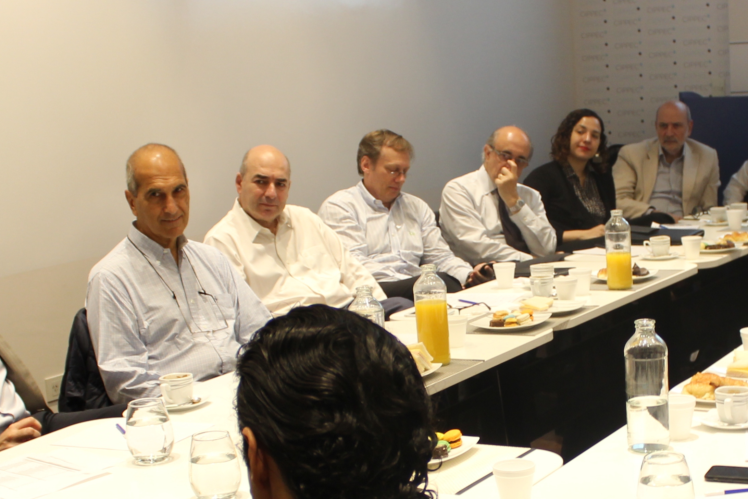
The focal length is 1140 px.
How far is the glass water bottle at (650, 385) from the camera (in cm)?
280.3
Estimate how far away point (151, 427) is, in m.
2.600
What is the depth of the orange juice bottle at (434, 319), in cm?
326.0
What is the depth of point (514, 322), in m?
3.729
